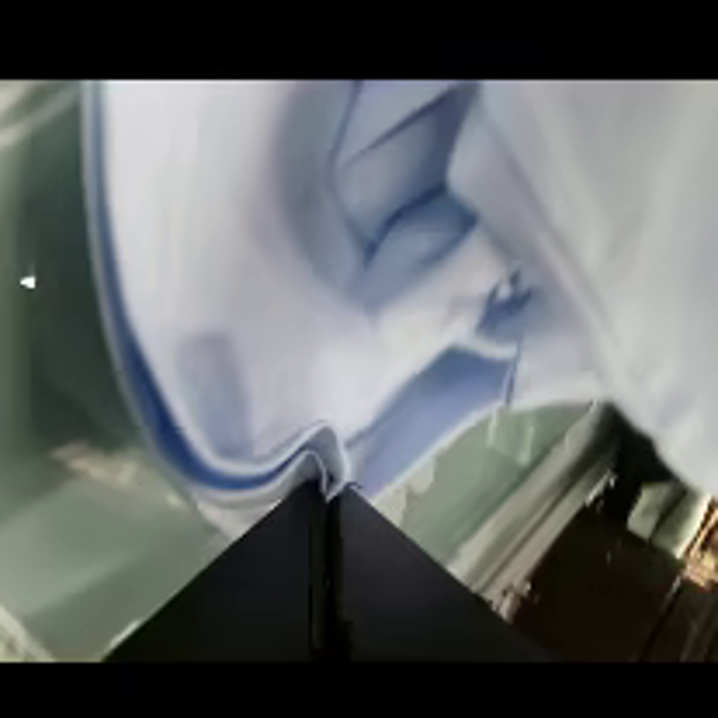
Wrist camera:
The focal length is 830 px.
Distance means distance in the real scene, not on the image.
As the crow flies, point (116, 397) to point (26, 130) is 5.2 centimetres.
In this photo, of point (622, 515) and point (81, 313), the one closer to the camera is point (81, 313).
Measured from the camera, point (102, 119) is 11.8 centimetres away.
